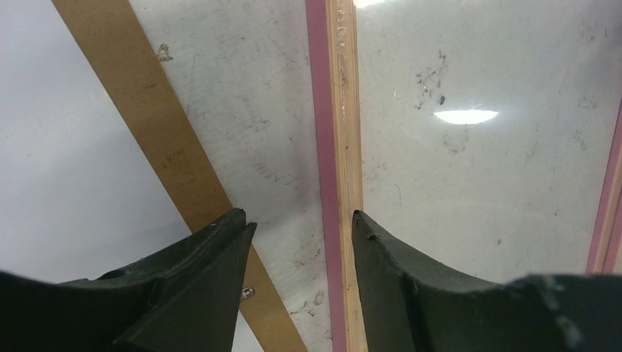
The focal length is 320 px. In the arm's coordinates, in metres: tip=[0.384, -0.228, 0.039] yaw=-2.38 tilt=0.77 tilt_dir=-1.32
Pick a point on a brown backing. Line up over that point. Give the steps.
Brown backing: pixel (102, 23)
Going straight down, the gripper lands at: (279, 200)
Error right in the image ~ -0.072 m
Error up in the image ~ 0.081 m
Image right, in the arm's axes = (cos(yaw), sin(yaw)) = (cos(-2.38), sin(-2.38)) = (-0.724, -0.690)
Image up, in the arm's axes = (-sin(yaw), cos(yaw)) = (0.690, -0.724)
Move = error right * image right + error up * image up = -0.072 * (-0.724, -0.690) + 0.081 * (0.690, -0.724) = (0.108, -0.009) m
Goal = tip + move = (0.384, -0.228) + (0.108, -0.009) = (0.492, -0.237) m
Distance to move = sqrt(0.108**2 + (-0.009)**2) = 0.108 m
Lined up before moving (within 0.02 m)? 0.108 >= 0.02, so no
